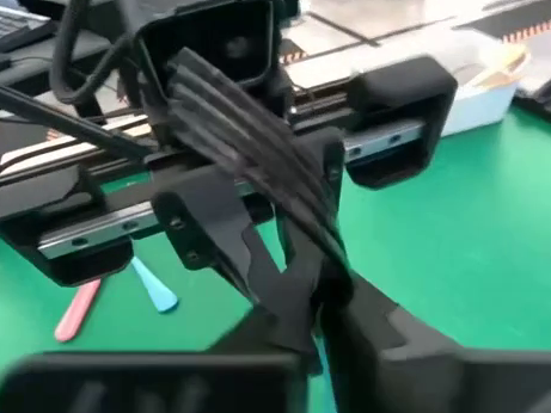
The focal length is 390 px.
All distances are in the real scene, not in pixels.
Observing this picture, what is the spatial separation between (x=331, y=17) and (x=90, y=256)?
392.0cm

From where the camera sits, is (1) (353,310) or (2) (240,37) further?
(2) (240,37)

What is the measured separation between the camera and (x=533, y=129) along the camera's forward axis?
19.89 inches

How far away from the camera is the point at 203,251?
0.541 ft

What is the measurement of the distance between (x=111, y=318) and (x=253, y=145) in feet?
1.056

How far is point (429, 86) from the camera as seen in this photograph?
153mm

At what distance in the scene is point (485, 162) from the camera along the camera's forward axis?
46.1cm

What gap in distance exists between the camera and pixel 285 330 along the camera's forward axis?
0.065m

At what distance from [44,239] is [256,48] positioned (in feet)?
0.363

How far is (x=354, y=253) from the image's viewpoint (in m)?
0.374

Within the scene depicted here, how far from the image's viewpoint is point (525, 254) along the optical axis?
1.157ft

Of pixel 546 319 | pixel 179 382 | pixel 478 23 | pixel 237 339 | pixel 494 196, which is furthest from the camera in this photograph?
pixel 478 23

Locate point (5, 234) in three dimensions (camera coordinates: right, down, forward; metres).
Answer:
(-0.098, 0.010, 0.141)

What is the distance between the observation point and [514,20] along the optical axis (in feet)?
10.263

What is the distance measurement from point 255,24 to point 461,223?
1.088 feet

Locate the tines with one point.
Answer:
[237, 111]

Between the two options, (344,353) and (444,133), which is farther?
(444,133)

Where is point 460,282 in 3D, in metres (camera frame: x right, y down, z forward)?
(0.162, 0.067, 0.337)
